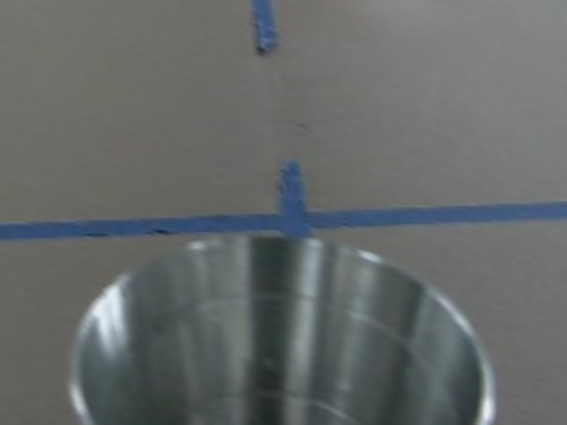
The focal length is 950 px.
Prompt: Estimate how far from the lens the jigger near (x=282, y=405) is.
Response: 7.2 in

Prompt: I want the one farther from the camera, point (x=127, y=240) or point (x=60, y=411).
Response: point (x=127, y=240)

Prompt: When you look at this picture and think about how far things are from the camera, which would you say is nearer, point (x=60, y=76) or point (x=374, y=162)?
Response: point (x=374, y=162)

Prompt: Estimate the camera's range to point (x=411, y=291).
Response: 6.4 in

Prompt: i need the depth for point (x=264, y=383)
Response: 7.1 in

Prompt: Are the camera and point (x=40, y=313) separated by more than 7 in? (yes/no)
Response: yes

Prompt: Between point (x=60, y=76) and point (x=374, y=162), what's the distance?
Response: 6.6 in

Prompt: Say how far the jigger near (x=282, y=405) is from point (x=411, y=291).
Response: 1.5 in

